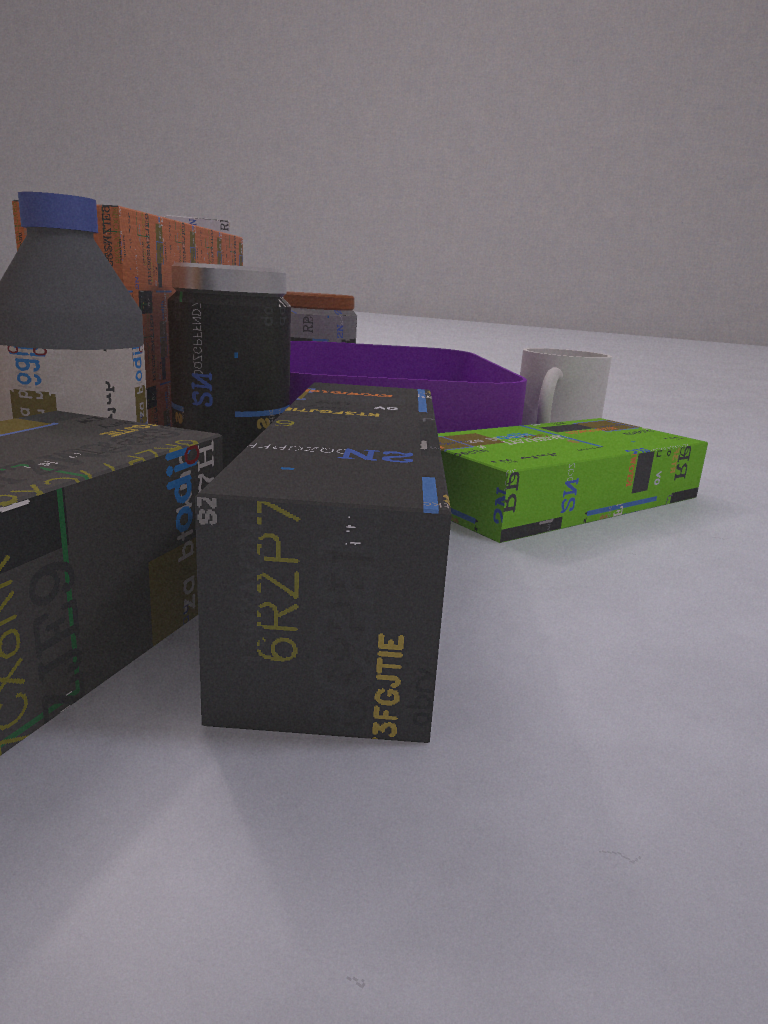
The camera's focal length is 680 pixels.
Is the camera more than 20 cm away from the jar seen at [228, 350]? Answer yes or no.
Yes
Is the camera more than 10 cm away from point [203, 677]? Answer yes or no.
Yes
Is the camera more than 100 cm away from the mug seen at [571, 385]? Answer yes or no.
No
Is the camera more than 20 cm away from the box seen at [564, 474]? Answer yes or no.
Yes
Is the camera more than 40 cm away from point [50, 340]? Answer yes or no.
No
